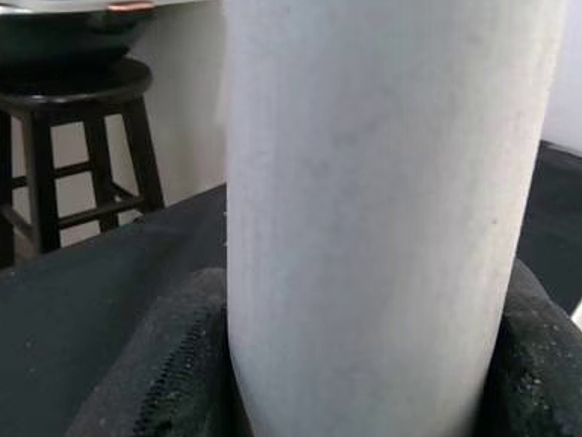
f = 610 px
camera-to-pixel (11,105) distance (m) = 0.792
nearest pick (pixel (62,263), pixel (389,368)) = pixel (389,368)
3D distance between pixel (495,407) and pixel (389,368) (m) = 0.018
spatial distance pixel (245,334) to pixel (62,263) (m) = 0.328
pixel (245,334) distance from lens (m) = 0.068
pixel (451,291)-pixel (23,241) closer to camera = pixel (451,291)
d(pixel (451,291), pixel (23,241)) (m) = 1.170
